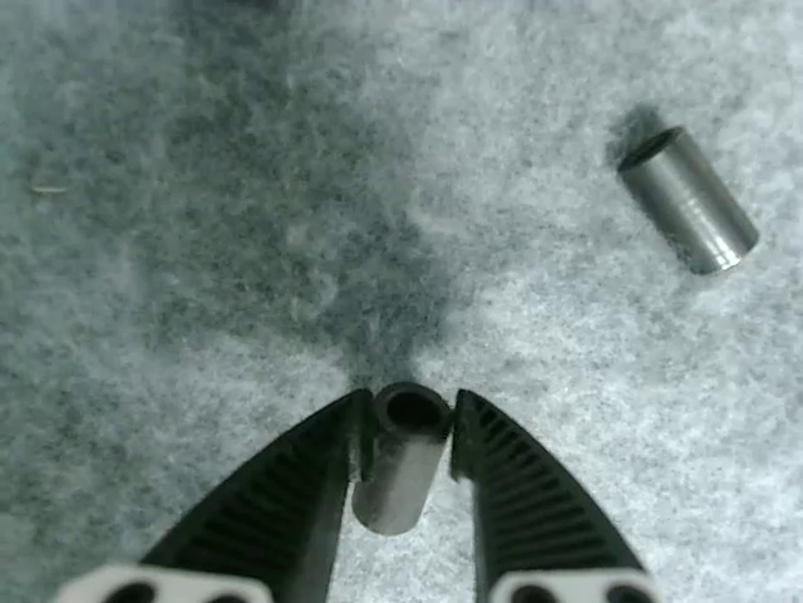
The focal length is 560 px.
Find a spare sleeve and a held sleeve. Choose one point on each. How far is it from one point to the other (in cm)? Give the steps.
Spare sleeve: pixel (689, 200), depth: about 13.5 cm
Held sleeve: pixel (402, 459), depth: about 11.9 cm
Difference across the image: about 8.9 cm
Depth difference = 13.5 - 11.9 = 1.6 cm
Distance = sqrt(difference across the image^2 + depth difference^2) = sqrt(8.9^2 + 1.6^2) = 9.0 cm
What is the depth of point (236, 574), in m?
0.077
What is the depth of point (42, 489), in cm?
13.2
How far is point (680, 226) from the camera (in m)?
0.139
